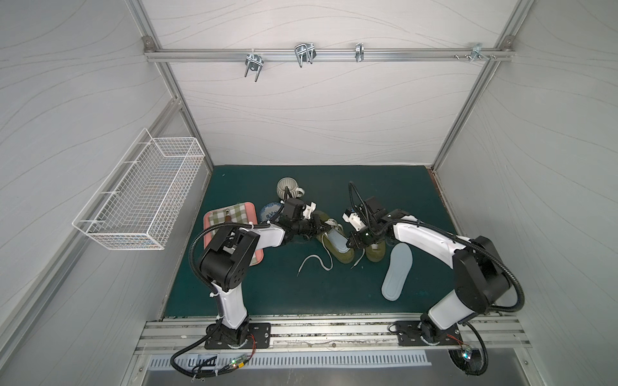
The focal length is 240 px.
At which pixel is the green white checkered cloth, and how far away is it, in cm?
(238, 214), 103.7 cm
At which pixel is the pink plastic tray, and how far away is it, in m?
(251, 208), 1.063 m
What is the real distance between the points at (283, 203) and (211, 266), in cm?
32.7
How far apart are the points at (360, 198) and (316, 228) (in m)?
0.196
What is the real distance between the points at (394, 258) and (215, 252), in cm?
67.7
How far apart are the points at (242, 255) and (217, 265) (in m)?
0.055
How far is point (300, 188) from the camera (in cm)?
106.9
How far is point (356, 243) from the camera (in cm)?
77.4
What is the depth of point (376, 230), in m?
0.670
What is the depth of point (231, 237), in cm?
56.0
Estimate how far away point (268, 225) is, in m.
0.691
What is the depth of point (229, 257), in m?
0.514
